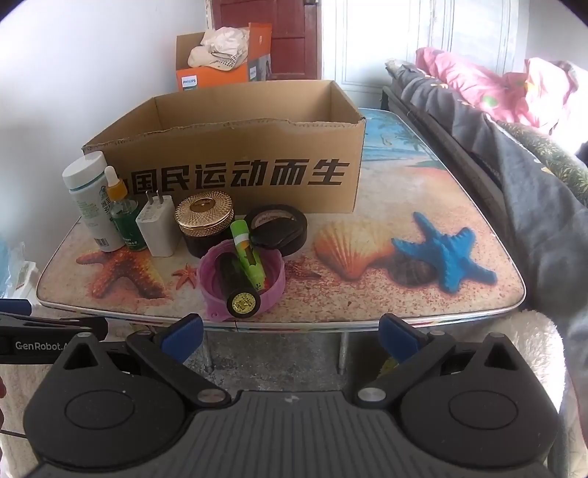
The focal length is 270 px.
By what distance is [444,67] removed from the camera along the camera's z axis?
70.1cm

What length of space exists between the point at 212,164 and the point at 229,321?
151 millimetres

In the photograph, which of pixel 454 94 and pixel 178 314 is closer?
pixel 178 314

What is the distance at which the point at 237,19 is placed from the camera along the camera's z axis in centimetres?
146.3

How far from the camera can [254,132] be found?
23.0 centimetres

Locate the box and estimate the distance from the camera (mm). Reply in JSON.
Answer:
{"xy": [235, 161], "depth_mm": 252}

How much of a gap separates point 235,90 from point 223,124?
0.703 feet

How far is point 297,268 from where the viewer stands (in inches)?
9.75

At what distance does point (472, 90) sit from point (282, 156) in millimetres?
771

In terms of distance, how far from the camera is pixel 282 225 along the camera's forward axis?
0.817 ft

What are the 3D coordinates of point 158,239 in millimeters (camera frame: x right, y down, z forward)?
(-129, -11, 245)

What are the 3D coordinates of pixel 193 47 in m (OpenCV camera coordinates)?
(-0.539, -1.120, 1.140)

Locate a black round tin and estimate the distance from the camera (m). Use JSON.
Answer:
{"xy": [296, 244], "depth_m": 0.259}

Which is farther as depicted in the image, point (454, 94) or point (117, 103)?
point (117, 103)

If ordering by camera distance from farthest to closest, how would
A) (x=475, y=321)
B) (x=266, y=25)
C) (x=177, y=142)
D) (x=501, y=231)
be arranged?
(x=266, y=25) → (x=501, y=231) → (x=177, y=142) → (x=475, y=321)

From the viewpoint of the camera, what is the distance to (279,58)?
5.533 ft

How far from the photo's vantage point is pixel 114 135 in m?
0.283

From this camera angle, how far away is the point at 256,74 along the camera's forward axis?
1250mm

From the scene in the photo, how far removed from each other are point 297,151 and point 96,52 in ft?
3.680
